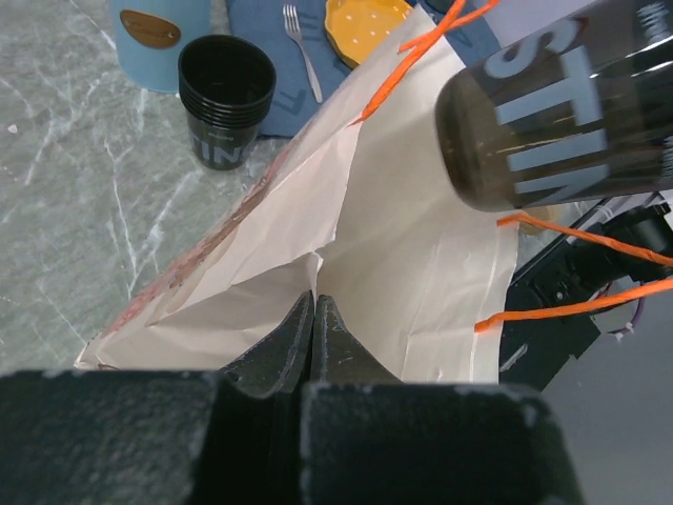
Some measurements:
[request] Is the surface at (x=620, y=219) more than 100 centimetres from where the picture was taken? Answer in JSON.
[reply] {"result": false}
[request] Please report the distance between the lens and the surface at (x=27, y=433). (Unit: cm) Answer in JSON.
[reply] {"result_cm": 3}
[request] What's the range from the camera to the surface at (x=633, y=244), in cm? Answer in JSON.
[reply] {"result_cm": 47}
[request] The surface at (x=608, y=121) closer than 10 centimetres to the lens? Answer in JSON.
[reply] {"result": false}
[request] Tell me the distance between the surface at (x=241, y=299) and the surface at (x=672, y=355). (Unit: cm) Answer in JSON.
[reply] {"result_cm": 69}
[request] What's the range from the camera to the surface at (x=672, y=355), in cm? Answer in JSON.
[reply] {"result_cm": 59}
